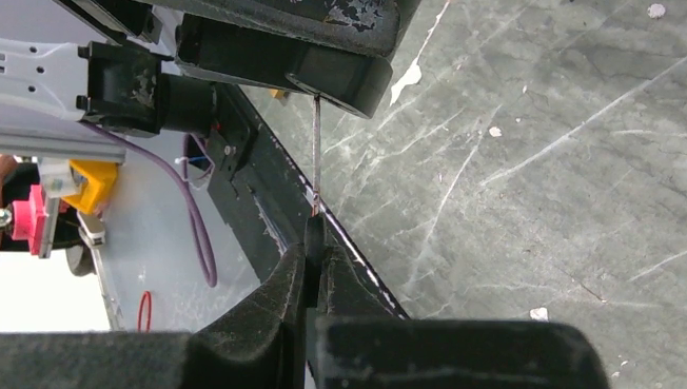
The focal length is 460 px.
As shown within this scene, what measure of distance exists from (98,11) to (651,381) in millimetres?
265

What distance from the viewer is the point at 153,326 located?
0.675m

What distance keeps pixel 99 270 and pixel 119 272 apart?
132 millimetres

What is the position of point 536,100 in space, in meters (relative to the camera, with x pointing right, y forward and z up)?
(0.107, 0.254, 0.052)

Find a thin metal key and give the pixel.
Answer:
[316,151]

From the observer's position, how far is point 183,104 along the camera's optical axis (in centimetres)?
50.0

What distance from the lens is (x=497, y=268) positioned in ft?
0.881

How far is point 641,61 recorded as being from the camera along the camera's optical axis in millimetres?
218

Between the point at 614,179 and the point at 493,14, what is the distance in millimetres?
122

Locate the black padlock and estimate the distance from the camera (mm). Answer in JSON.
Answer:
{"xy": [337, 73], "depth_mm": 120}

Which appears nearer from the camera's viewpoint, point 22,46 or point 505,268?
point 505,268

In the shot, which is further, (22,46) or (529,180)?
(22,46)

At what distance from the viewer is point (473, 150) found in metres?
0.283

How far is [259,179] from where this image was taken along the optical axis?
18.35 inches

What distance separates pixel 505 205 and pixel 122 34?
212 millimetres

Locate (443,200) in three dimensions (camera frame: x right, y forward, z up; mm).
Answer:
(65, 299, -4)

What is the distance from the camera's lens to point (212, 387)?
1.55 inches

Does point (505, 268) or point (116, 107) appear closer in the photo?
point (505, 268)

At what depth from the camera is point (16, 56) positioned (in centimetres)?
38.8
